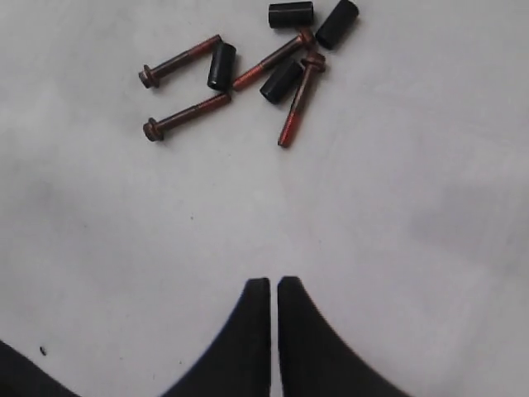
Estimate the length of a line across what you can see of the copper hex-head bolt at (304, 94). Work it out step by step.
Actual size ≈ 7.1 cm
Endpoints: (289, 146), (317, 52)
Apparent size = √((317 − 289)² + (146 − 52)²) = 98 px
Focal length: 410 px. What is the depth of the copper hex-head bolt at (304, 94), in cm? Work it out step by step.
Depth = focal length × actual size / apparent size = 410 × 7.1 / 98 = 29.7 cm
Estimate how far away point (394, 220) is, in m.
0.28
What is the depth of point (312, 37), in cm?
30.4
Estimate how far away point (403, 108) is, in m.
0.29
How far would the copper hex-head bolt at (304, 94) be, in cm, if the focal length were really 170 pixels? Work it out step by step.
Depth = focal length × actual size / apparent size = 170 × 7.1 / 98 = 12.3 cm
